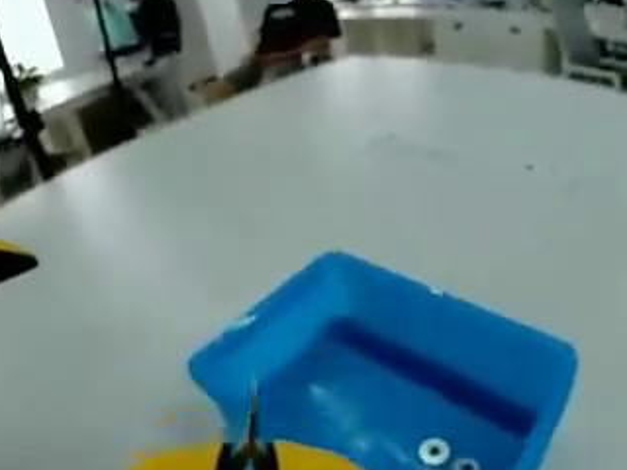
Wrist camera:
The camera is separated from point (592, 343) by 0.233 meters.
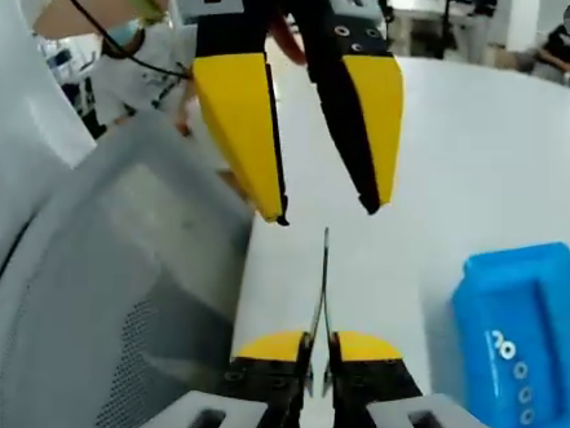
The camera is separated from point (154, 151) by 0.226 meters.
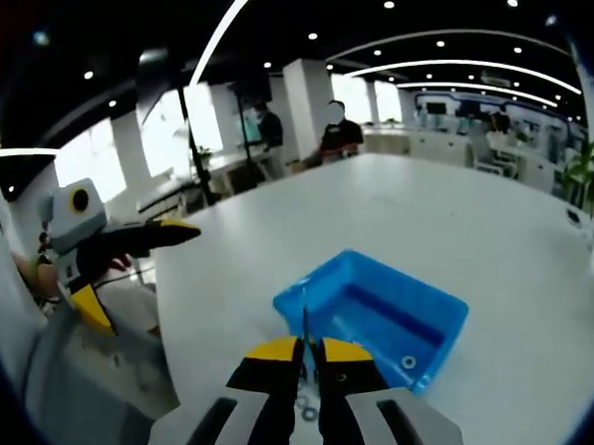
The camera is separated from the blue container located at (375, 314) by 0.221 meters.
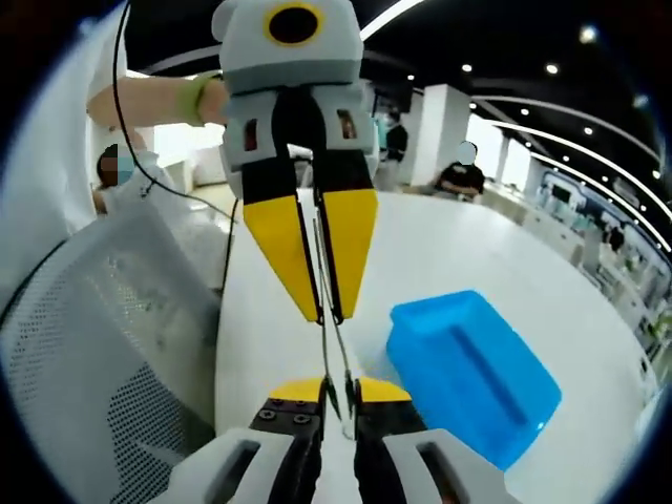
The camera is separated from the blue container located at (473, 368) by 0.191 meters.
